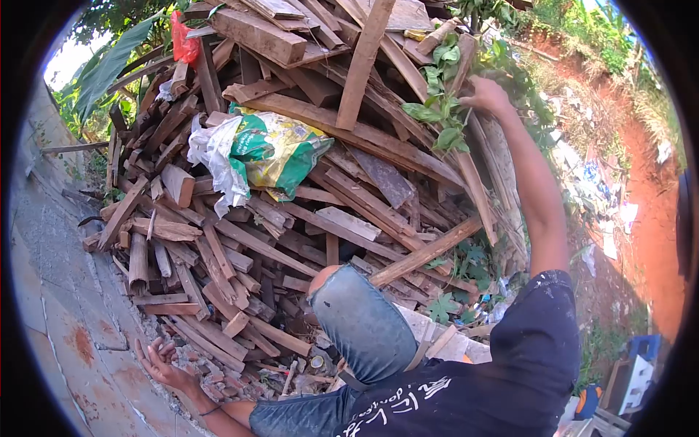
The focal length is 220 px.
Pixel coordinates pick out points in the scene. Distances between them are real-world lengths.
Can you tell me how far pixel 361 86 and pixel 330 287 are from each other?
0.548 m

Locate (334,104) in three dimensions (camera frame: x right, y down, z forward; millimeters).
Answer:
(-64, -417, 696)

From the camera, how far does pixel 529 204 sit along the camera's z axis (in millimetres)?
278

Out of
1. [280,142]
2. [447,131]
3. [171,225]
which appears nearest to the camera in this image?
[447,131]

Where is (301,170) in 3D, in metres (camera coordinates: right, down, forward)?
(-0.160, -0.169, 0.674)

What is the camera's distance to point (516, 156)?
11.72 inches

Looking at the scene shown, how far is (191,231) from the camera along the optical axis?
28.48 inches

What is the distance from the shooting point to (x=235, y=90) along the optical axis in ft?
1.938

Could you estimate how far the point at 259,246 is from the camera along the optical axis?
85.8 cm

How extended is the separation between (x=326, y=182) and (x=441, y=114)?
1.597 feet

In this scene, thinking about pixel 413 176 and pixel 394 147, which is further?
pixel 413 176

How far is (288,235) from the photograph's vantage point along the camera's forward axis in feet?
3.916

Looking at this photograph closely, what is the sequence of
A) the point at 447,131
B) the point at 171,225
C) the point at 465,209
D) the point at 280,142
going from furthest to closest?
the point at 465,209
the point at 171,225
the point at 280,142
the point at 447,131

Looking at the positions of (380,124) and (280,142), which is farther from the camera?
(380,124)

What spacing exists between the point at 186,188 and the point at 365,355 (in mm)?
707

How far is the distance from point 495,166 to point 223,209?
3.615 feet

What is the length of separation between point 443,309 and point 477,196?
0.523 meters

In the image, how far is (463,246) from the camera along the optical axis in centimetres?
97.8

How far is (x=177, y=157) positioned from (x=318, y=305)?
1.020 meters

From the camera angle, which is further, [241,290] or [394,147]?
[241,290]

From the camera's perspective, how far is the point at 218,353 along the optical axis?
0.721m

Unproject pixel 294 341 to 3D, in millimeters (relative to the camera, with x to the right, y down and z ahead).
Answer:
(-258, 518, 871)

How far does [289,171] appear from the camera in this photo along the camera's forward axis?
63.8 cm
